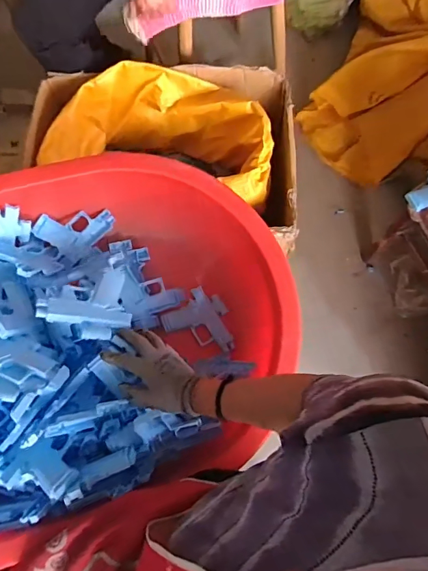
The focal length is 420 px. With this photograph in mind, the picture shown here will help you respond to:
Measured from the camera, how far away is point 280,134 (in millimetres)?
1052

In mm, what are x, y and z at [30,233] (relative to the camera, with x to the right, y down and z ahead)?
(-356, -101, 804)

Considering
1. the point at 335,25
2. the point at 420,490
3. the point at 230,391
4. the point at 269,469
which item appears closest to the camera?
the point at 420,490

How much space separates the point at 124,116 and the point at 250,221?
0.599 meters

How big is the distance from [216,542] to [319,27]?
1.551 meters

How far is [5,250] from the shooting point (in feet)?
2.500

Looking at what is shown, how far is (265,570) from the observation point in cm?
24.8

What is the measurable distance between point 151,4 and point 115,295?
0.605 meters

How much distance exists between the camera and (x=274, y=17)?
1.123m

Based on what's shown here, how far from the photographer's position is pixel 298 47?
1.428 m

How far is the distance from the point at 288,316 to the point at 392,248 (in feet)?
2.233

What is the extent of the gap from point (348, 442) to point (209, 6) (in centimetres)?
101.2

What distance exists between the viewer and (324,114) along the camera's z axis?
130.2 cm

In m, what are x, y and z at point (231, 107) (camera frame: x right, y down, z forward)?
(0.040, -0.418, 0.975)

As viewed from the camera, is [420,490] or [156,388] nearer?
[420,490]

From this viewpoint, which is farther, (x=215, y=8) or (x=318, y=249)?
(x=318, y=249)

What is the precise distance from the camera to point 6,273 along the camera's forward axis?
0.755 metres

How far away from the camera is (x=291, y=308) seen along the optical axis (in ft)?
2.205

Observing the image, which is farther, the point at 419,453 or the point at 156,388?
the point at 156,388

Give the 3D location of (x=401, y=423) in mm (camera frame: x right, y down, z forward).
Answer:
(107, 79, 236)

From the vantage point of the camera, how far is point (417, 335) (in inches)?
44.23

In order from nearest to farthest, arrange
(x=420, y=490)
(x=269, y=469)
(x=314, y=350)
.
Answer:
(x=420, y=490) < (x=269, y=469) < (x=314, y=350)

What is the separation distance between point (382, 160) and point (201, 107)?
24.18 inches
